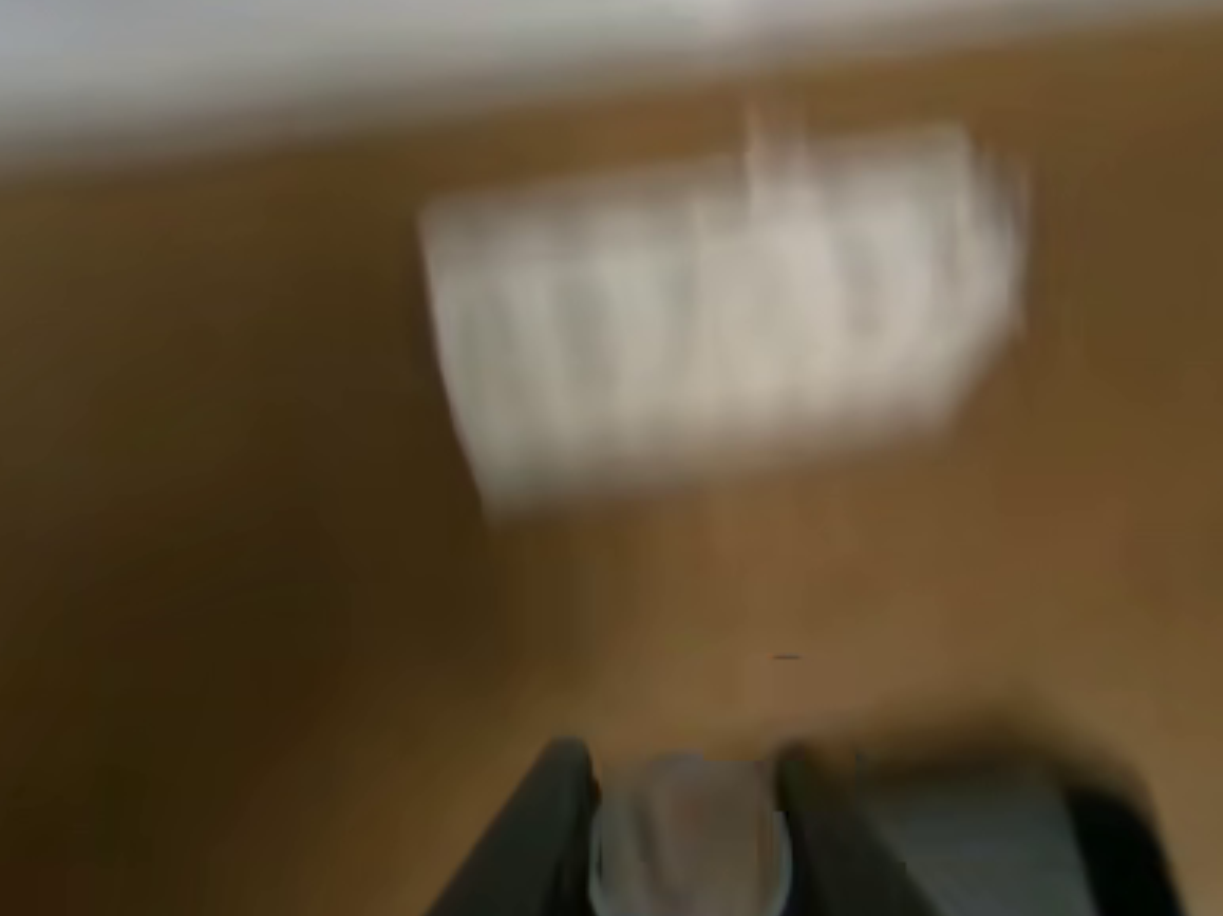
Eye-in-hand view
What's the span of the white perforated plastic rack along its longest direction? Report lengths in inches.
9.8
What depth would a depth sensor at the camera report for the white perforated plastic rack? Report lengths in inches.
16.5
